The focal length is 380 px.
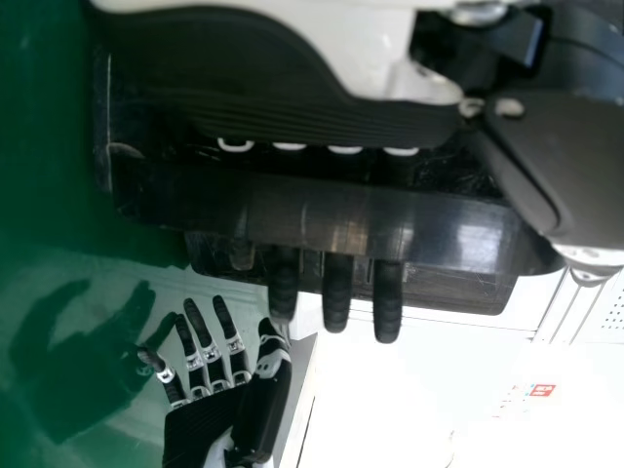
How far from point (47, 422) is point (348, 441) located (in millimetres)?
830

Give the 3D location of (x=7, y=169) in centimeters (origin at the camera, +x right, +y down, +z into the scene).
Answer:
(-13.8, -2.4, 13.3)

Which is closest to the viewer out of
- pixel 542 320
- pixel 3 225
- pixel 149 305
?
pixel 3 225

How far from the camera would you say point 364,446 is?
83.2 cm

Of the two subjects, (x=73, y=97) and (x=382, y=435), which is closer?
(x=73, y=97)

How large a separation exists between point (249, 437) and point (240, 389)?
5.1 cm

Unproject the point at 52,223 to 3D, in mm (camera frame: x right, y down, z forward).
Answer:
(-137, 0, 166)

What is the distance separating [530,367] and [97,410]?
2.546ft

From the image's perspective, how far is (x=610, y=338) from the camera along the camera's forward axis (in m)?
0.620

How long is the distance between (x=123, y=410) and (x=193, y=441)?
0.066 metres

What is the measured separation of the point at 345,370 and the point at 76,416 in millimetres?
636

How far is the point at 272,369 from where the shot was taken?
22.4cm

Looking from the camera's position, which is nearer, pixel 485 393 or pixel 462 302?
pixel 462 302

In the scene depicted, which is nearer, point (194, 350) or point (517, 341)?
point (194, 350)

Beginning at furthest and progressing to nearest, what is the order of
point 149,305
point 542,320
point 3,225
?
point 542,320
point 149,305
point 3,225

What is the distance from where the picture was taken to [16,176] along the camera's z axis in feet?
0.454

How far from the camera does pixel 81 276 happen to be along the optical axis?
19.3 cm

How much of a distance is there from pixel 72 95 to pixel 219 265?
170 mm

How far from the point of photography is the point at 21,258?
0.487 ft

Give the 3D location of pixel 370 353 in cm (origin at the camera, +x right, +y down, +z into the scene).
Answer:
(10.0, 25.9, 72.6)

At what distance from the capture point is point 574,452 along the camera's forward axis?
80.8cm

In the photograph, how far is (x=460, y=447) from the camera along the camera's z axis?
0.803m

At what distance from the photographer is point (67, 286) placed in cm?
18.2
